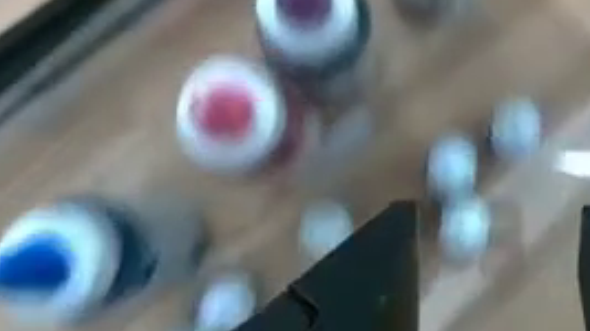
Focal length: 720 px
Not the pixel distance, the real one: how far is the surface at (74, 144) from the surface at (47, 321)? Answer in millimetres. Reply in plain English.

It comes to 69 mm.

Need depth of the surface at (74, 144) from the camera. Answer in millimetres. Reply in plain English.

It's roughly 307 mm from the lens.

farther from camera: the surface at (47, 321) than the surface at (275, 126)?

yes

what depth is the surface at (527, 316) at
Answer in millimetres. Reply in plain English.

It's about 280 mm away.

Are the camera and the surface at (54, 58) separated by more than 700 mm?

no

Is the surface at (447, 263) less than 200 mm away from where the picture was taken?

no

